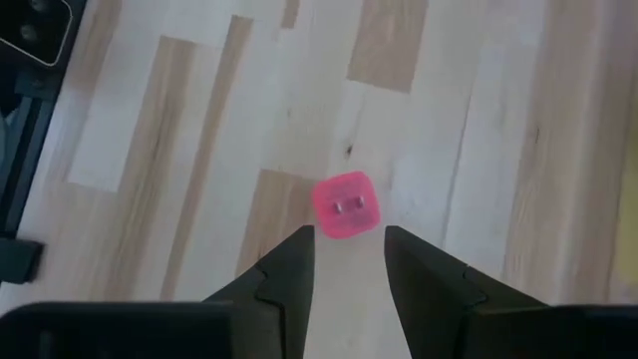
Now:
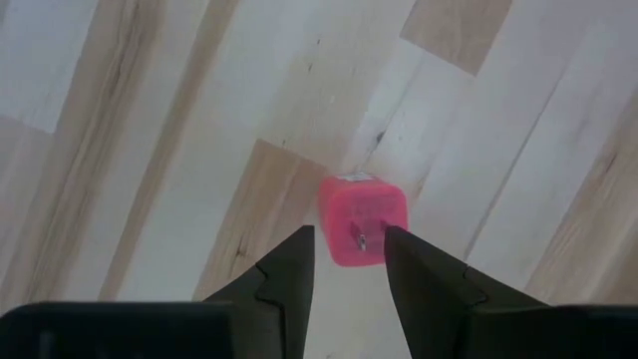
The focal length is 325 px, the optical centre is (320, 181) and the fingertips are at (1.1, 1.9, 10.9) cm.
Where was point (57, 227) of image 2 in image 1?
[121, 264]
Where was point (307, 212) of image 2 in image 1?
[307, 218]
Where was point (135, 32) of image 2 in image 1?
[167, 112]
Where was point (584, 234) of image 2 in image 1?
[539, 196]
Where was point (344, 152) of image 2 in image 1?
[326, 166]
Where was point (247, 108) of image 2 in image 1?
[250, 148]
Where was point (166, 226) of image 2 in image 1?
[202, 250]
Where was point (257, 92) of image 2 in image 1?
[255, 136]
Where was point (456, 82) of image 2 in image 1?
[395, 101]
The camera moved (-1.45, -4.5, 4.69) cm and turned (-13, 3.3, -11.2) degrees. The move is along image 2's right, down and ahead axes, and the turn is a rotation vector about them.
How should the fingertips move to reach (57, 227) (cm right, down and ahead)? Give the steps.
In image 1: (121, 264)
Lens distortion: small
Corrected for the turn = (121, 264) rotated by (13, -3.3, 11.2) degrees = (93, 148)
Parallax in y = 148 − 227 = -79 px
Pixels from centre = 148 − 181 = -33 px
Depth = (focal length × move down − pixels from centre × move ahead) ÷ parallax = (325 × (-4.5) − (-33) × 4.69) ÷ (-79) = (-1462.5 − (-154.77)) ÷ (-79) = -1307.73 ÷ (-79) = 16.6 cm
Right of the camera ≈ -13.7 cm
Down from the camera ≈ 2.4 cm
From the fingertips = (right, down, depth) − fingertips = (-13.7, 2.4, 16.6) − (1.1, 1.9, 10.9) = (-14.8, 0.5, 5.7) cm
If I closed now, would that point be between the fingertips? no
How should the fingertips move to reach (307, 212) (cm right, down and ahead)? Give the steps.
In image 1: (307, 218)
Lens distortion: small
Corrected for the turn = (307, 218) rotated by (13, -3.3, 11.2) degrees = (288, 139)
Parallax in y = 139 − 212 = -73 px
Pixels from centre = 139 − 181 = -42 px
Depth = (focal length × move down − pixels from centre × move ahead) ÷ parallax = (325 × (-4.5) − (-42) × 4.69) ÷ (-73) = (-1462.5 − (-196.98)) ÷ (-73) = -1265.52 ÷ (-73) = 17.3 cm
Right of the camera = (x − centre x) × depth ÷ focal length = (307 − 320) × 17.3 ÷ 325 = -0.7 cm
Down from the camera = (y − centre y) × depth ÷ focal length = (212 − 181) × 17.3 ÷ 325 = 1.7 cm
From the fingertips = (right, down, depth) − fingertips = (-0.7, 1.7, 17.3) − (1.1, 1.9, 10.9) = (-1.8, -0.2, 6.4) cm
If I closed now, would that point be between the fingertips? no
